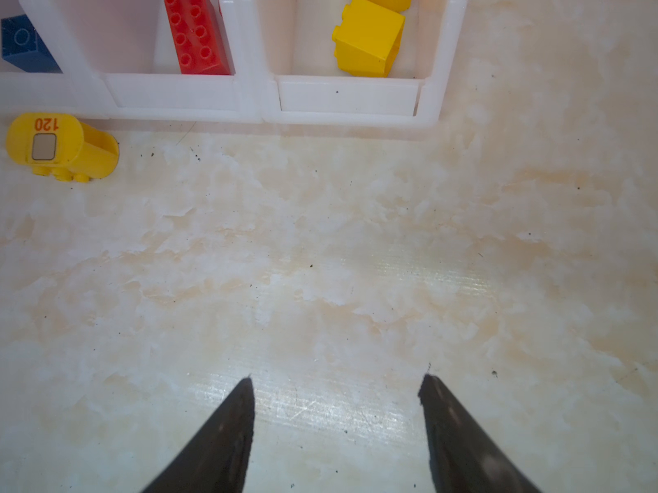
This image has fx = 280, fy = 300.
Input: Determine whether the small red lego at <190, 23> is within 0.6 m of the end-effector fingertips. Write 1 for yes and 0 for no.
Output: 1
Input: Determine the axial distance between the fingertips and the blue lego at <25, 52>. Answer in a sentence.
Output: Along the gripper's pointing direction, the blue lego at <25, 52> lies ahead of the fingertips by 19.7 cm.
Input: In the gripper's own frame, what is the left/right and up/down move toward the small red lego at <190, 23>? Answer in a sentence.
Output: The sideways and vertical offset from the gripper's axis to the small red lego at <190, 23> is 11.1 cm left and 12.9 cm up.
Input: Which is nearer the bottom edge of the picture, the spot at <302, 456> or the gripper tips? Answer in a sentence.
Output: The spot at <302, 456> is nearer the bottom of the picture than the gripper tips.
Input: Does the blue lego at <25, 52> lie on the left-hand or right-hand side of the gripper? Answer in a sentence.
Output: Horizontally, the blue lego at <25, 52> is offset from the gripper to the left.
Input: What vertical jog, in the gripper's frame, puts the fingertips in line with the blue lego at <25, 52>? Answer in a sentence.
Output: In gripper coordinates, the vertical correction needed to align with the blue lego at <25, 52> is 11.0 cm up.
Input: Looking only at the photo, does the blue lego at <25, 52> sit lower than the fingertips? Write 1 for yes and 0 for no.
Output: 0.
